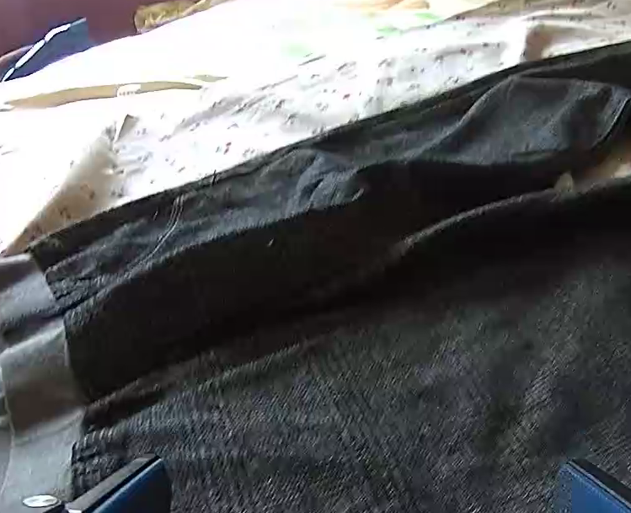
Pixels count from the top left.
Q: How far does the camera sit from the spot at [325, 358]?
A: That's 27.0cm.
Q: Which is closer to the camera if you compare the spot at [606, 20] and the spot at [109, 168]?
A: Going with the spot at [109, 168].
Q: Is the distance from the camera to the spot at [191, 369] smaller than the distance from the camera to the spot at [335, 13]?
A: yes
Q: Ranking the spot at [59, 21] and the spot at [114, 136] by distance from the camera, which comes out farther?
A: The spot at [59, 21], I'd say.
